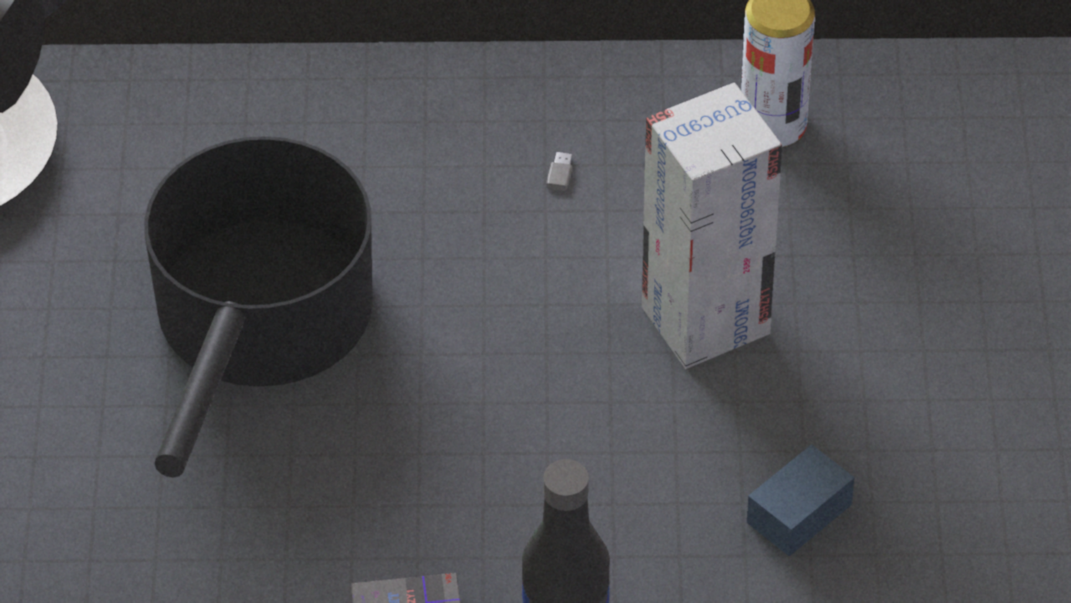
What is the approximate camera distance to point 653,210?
9.501 feet

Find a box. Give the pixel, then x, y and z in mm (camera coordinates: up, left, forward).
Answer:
(709,224), at (55, -126, 2846)

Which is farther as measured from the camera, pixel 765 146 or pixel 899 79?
pixel 899 79

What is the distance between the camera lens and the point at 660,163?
284.6 centimetres

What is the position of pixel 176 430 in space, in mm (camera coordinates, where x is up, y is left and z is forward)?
(-91, 254, 2776)

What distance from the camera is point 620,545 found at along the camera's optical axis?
285.9 cm

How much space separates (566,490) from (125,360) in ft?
1.648

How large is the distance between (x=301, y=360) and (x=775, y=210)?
37.3cm

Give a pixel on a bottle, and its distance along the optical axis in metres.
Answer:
[566, 543], 2.640 metres

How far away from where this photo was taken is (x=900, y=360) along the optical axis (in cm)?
296.8

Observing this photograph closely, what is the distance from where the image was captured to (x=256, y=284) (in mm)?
3014

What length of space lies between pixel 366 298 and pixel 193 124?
0.256m

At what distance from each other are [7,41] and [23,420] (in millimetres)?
401

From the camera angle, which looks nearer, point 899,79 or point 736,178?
point 736,178

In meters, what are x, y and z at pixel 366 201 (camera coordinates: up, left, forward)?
(0.075, 0.127, 2.946)

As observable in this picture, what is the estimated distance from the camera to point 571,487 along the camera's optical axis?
2.603 m

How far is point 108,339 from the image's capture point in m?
2.985

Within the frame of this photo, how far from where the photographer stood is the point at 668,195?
285.6cm
